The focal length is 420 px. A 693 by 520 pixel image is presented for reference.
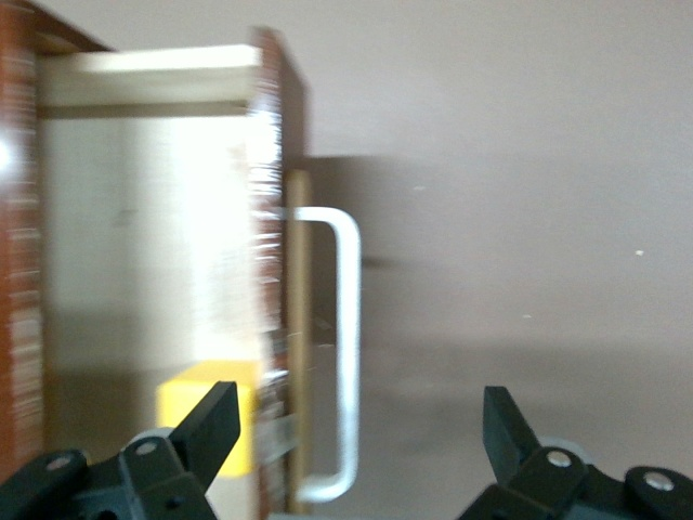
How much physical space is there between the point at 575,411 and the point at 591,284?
0.358 feet

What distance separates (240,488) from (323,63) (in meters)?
0.339

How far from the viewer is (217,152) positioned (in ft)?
0.823

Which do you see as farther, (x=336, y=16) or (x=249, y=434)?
(x=336, y=16)

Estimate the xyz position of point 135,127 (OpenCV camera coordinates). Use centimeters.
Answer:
(-13.0, -8.4, 25.3)

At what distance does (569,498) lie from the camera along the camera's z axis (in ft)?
0.274

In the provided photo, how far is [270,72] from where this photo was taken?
19.5cm

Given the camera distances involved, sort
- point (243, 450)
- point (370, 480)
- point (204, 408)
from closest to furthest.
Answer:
point (204, 408) < point (243, 450) < point (370, 480)

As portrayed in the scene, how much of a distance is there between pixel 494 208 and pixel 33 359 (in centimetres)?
33.2

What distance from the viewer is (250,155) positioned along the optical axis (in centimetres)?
24.8

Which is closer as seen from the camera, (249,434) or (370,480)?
(249,434)

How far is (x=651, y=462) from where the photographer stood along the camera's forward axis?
0.347 metres

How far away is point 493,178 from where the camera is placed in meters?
0.356

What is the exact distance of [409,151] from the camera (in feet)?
1.201

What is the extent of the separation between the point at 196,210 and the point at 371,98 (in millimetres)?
197

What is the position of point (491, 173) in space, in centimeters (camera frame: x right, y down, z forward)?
(12.0, -7.7, 35.6)

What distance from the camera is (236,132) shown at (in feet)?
0.816

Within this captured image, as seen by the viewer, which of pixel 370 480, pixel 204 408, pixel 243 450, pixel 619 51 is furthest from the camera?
pixel 370 480

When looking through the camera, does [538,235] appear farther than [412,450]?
No

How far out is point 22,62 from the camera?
7.57 inches

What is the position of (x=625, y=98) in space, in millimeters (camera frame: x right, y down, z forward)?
(222, -134, 335)

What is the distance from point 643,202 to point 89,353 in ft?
1.395

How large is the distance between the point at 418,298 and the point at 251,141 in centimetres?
19.9
